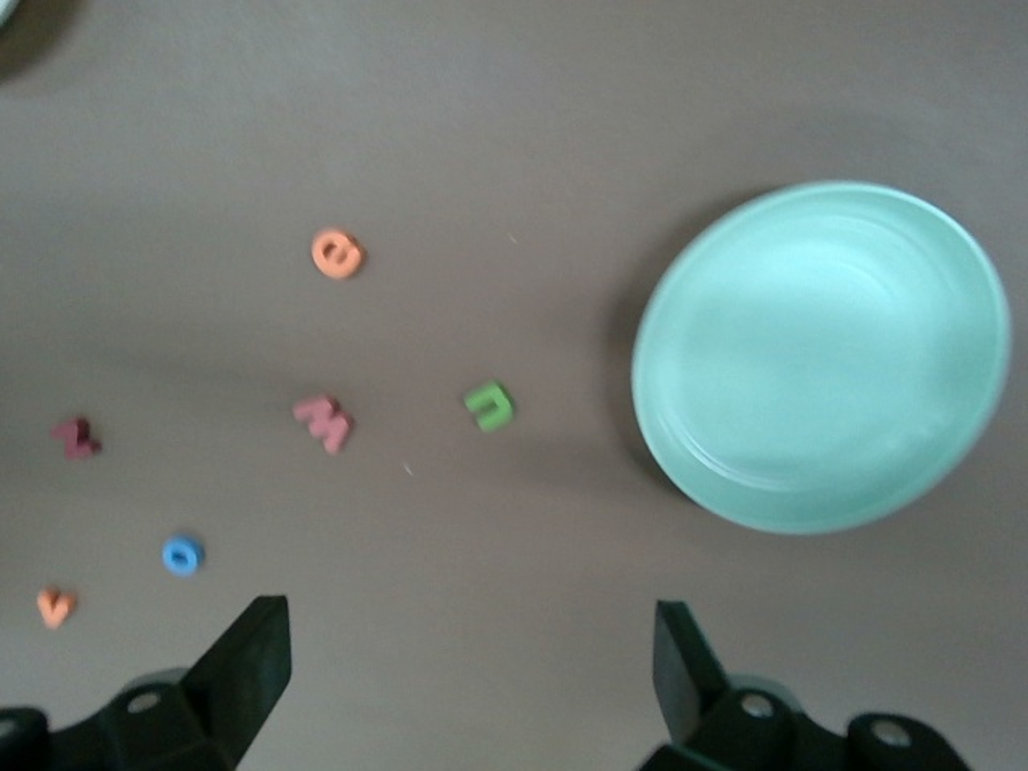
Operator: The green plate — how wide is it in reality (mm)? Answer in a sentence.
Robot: The span of the green plate from edge to edge is 199 millimetres.
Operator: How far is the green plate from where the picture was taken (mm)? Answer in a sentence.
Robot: The image puts the green plate at a depth of 359 millimetres.
